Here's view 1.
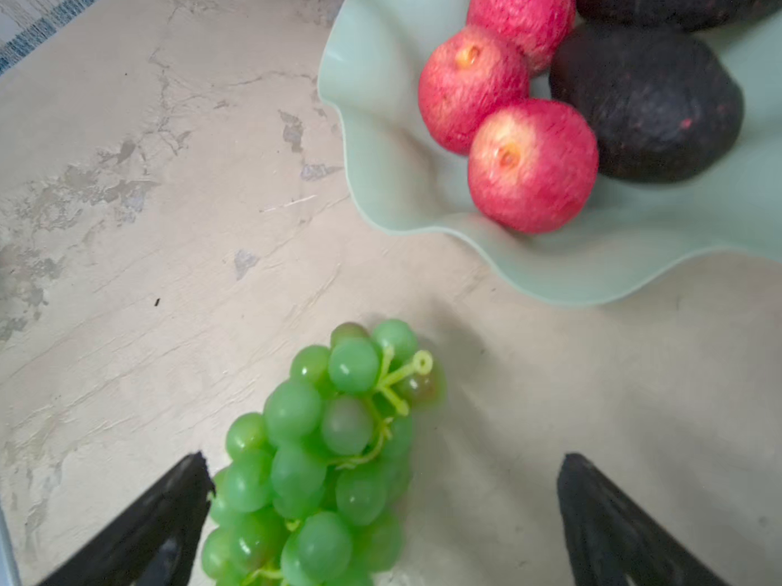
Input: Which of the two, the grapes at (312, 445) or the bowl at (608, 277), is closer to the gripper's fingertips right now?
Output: the grapes
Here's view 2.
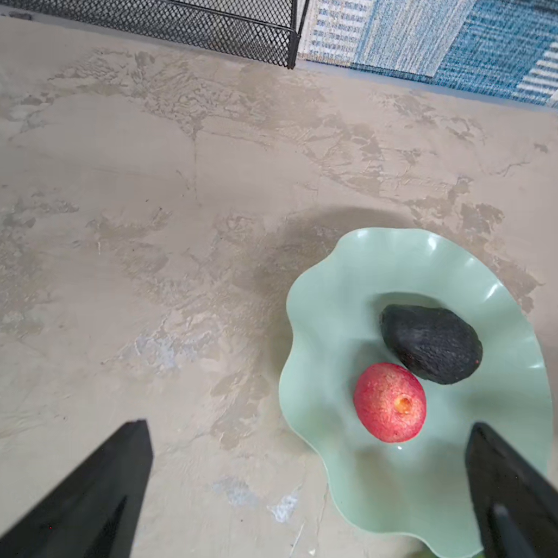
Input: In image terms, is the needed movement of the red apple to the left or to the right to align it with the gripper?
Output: left
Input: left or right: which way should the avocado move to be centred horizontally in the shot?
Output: left
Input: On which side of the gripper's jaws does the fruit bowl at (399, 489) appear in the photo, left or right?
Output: right
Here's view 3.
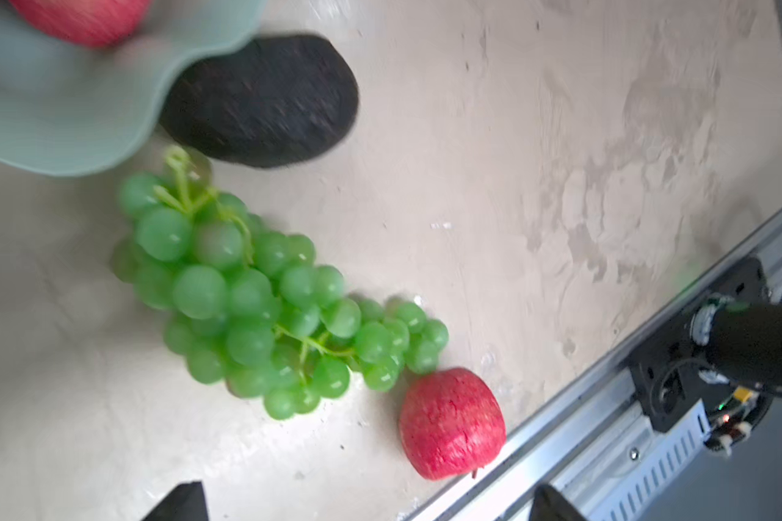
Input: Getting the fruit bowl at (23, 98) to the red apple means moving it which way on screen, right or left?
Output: right
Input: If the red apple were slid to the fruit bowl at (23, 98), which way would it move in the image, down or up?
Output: up
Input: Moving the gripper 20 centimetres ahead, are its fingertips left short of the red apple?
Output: no
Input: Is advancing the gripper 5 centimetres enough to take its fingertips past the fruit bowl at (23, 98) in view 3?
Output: no
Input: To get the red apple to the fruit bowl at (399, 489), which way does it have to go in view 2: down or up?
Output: down
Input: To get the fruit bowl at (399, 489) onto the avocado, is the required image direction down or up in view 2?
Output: up
